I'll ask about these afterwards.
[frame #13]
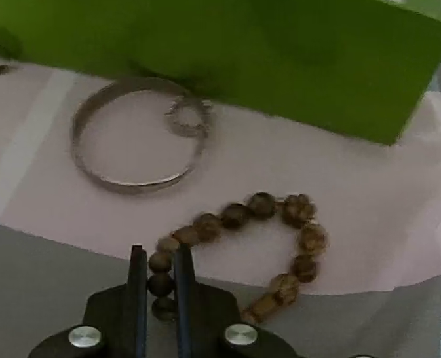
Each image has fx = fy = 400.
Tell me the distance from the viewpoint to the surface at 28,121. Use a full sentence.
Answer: The distance between the camera and the surface at 28,121 comes out to 7.0 inches.
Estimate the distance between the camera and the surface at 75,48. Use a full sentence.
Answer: The camera is separated from the surface at 75,48 by 7.2 inches.
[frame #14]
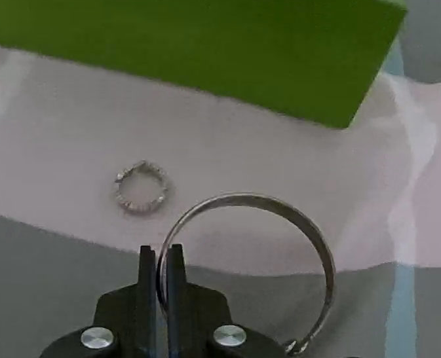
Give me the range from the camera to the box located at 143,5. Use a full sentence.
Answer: The estimated depth of the box located at 143,5 from the camera is 6.0 inches.
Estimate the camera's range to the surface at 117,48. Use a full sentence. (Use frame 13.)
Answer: From the lens, the surface at 117,48 is about 7.0 inches away.
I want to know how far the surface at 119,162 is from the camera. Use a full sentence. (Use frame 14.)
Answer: The surface at 119,162 sits 6.5 inches from the camera.
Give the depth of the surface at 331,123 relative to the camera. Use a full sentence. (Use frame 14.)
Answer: From where the picture was taken, the surface at 331,123 is about 7.4 inches away.
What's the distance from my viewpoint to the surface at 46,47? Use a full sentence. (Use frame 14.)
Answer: The camera is separated from the surface at 46,47 by 7.3 inches.
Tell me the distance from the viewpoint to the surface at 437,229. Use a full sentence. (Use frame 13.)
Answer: Measured from the camera, the surface at 437,229 is 6.4 inches away.
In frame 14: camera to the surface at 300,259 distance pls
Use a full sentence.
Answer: Measured from the camera, the surface at 300,259 is 6.1 inches away.
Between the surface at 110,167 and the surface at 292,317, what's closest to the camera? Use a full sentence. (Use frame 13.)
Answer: Checking the surface at 110,167 against the surface at 292,317, the one with less depth is the surface at 292,317.
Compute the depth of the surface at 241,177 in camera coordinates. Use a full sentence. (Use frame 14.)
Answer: Relative to the camera, the surface at 241,177 sits at a depth of 6.7 inches.
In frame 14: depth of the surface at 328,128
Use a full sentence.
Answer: From the lens, the surface at 328,128 is about 7.5 inches away.
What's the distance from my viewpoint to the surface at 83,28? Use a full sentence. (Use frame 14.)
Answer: Measured from the camera, the surface at 83,28 is 6.7 inches away.
